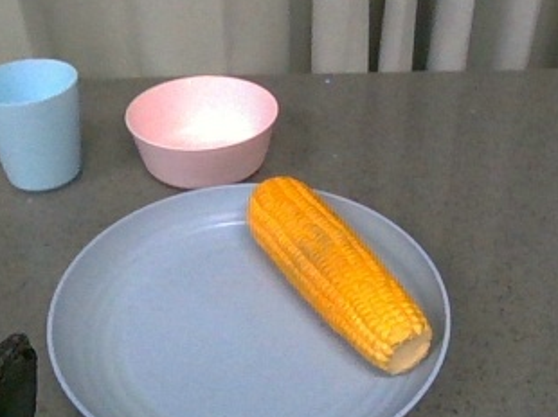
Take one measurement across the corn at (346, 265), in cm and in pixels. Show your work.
Physical size ≈ 4.8 cm
Opposite edges: (308, 302), (368, 246)
Size in pixels = √((368 - 308)² + (302 - 246)²) = 82 px
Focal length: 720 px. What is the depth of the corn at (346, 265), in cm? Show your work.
Distance = focal length · physical size / size in pixels = 720 · 4.8 / 82 = 42.1 cm
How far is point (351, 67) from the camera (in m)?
0.734
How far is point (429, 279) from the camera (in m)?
0.425
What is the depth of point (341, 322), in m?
0.397
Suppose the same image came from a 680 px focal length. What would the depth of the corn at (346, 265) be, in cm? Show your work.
Distance = focal length · physical size / size in pixels = 680 · 4.8 / 82 = 39.8 cm
